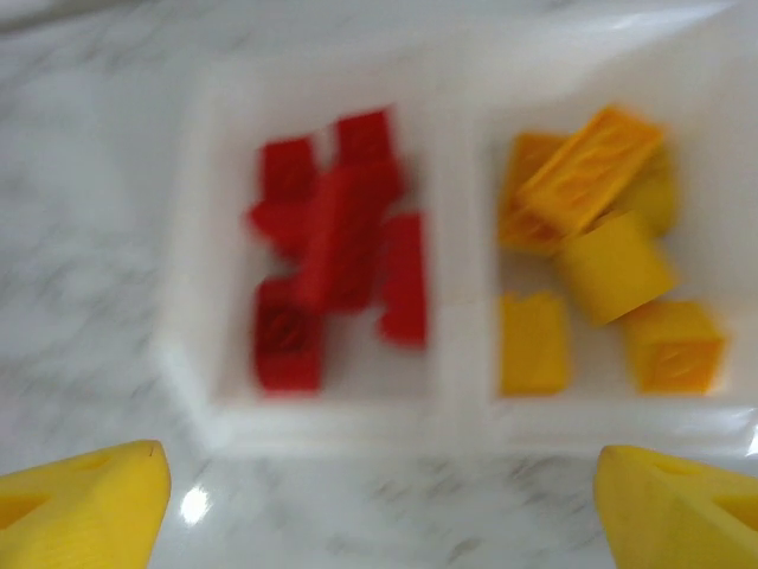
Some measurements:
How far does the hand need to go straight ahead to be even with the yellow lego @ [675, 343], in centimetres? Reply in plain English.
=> Around 10.0 centimeters to go.
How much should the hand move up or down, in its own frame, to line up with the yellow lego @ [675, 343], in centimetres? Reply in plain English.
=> The gripper should go 3.1 centimeters down.
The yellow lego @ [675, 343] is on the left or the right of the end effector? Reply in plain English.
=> Should be right.
